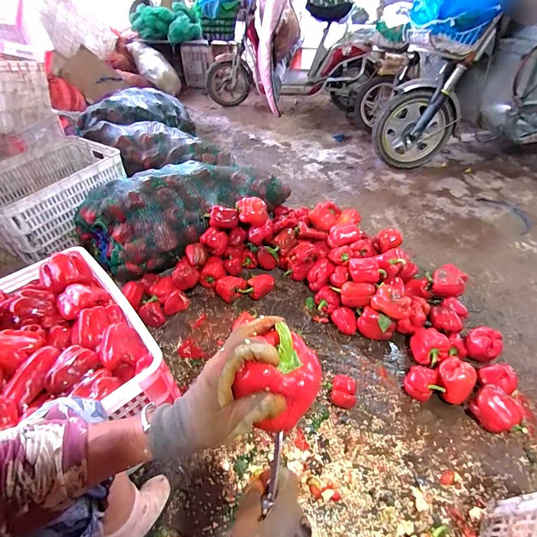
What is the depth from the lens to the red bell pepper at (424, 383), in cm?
87.1
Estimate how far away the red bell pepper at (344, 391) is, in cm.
84.5
